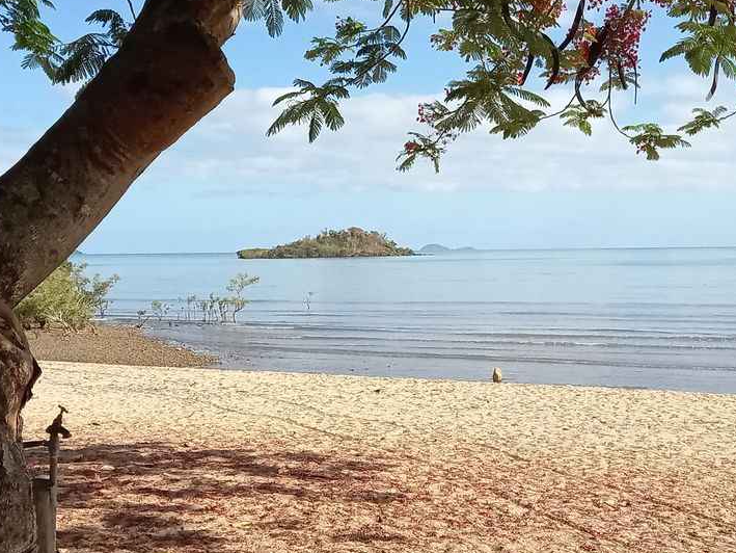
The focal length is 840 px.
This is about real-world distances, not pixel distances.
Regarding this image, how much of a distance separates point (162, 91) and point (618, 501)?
468cm

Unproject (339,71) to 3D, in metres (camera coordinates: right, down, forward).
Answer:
(-0.19, -1.39, 5.73)

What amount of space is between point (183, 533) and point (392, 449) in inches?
144

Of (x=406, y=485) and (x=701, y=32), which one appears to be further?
(x=406, y=485)

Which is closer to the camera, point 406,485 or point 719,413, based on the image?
point 406,485

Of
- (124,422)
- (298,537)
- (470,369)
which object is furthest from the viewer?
(470,369)

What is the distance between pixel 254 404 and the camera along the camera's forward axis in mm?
12042

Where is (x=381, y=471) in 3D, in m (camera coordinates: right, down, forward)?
(0.11, 1.63, 7.04)

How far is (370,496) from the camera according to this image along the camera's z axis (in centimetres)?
603

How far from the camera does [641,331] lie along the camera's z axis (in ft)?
102

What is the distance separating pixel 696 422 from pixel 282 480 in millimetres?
6649

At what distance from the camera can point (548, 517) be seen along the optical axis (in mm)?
5694

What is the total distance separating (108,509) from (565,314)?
35056 mm

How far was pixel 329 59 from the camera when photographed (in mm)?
6287

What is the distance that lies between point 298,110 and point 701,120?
3.18 meters

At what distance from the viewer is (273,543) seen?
4825 millimetres

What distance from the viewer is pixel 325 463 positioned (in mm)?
7359

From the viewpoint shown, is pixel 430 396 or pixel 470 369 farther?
pixel 470 369

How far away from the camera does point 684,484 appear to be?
709cm

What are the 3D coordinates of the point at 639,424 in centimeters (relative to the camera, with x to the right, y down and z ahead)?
(344, 187, 1074)

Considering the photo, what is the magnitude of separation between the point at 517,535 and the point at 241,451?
11.2ft

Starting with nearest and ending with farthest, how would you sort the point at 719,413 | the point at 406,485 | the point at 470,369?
the point at 406,485 → the point at 719,413 → the point at 470,369

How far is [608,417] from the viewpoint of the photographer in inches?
447
